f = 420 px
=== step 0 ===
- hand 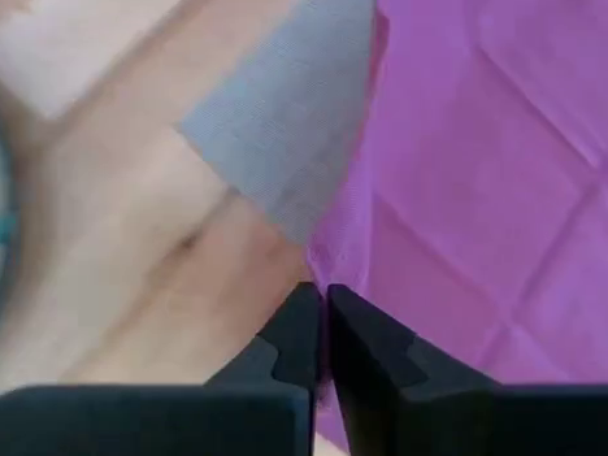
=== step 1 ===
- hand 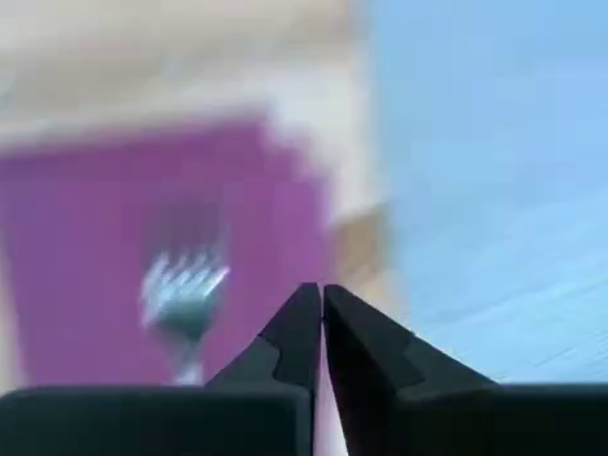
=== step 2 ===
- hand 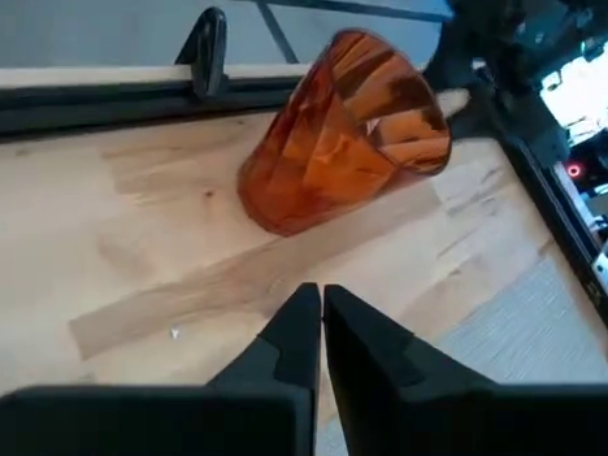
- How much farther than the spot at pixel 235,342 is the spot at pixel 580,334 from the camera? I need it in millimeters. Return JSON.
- {"estimate_mm": 258}
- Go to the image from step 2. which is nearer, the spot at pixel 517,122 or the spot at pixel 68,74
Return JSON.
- {"estimate": "spot at pixel 68,74"}
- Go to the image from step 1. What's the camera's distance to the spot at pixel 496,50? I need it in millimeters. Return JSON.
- {"estimate_mm": 230}
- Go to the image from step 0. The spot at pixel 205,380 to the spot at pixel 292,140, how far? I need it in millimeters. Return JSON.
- {"estimate_mm": 129}
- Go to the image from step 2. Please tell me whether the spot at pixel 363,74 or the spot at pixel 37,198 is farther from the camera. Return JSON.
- {"estimate": "spot at pixel 363,74"}
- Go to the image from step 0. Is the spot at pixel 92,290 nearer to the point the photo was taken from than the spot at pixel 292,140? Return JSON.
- {"estimate": true}
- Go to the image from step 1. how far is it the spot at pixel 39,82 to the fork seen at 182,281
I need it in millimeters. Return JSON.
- {"estimate_mm": 94}
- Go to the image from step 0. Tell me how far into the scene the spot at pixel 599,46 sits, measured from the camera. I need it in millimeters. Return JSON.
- {"estimate_mm": 282}
